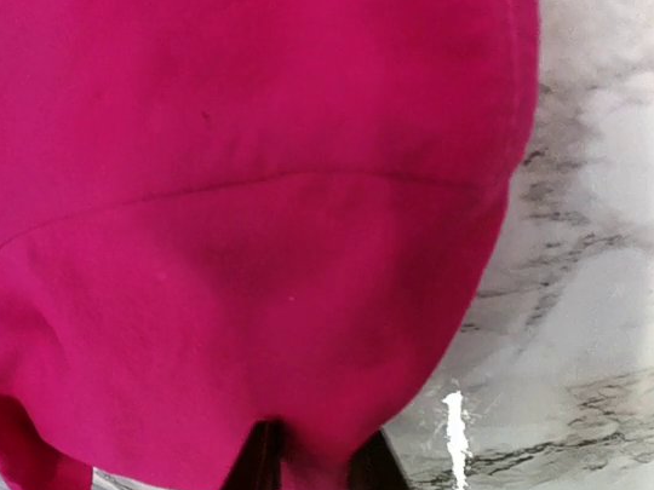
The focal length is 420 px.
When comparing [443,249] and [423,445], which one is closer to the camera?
[443,249]

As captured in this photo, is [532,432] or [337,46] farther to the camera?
[532,432]

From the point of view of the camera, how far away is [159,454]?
10.7 centimetres

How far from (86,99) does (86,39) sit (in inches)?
0.54

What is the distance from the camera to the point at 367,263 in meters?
0.074

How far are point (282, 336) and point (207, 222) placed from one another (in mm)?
28

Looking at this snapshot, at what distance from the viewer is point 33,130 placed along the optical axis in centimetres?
8.6

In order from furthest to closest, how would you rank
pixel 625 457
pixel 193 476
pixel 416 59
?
pixel 193 476, pixel 625 457, pixel 416 59

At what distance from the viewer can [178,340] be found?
0.092 metres

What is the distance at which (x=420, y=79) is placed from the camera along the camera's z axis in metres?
0.062

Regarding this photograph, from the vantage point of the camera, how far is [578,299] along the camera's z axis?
7.3 cm

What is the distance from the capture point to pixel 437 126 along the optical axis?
6.4 cm

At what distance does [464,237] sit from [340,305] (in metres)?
0.026

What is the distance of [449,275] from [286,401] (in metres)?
0.045

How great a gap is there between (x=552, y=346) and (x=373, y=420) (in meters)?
0.041

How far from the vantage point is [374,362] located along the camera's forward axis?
8.1 cm

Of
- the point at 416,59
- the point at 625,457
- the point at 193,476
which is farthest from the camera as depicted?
the point at 193,476

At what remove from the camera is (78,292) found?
98 millimetres

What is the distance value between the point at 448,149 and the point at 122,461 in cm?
13.0

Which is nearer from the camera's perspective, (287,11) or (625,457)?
(287,11)

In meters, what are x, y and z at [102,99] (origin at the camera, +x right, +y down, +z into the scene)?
(-0.048, -0.031, 0.077)

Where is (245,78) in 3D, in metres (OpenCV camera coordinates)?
(-0.014, -0.029, 0.068)

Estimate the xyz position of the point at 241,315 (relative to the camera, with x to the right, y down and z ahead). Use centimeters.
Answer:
(-1.8, 1.5, 8.5)
